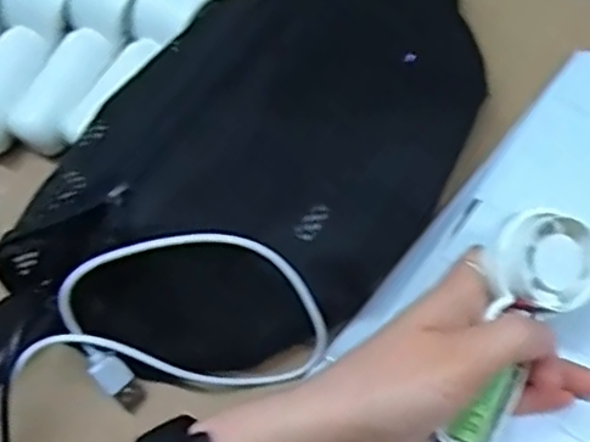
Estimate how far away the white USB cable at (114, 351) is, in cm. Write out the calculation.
Endpoints: (8, 373), (330, 338)
Real size ≈ 14.4 cm
Size in the image = √((330 - 8)² + (373 - 338)²) = 324 px
Focal length ≈ 750 px
Depth = focal length · real size / size in the image = 750 · 14.4 / 324 = 33.3 cm
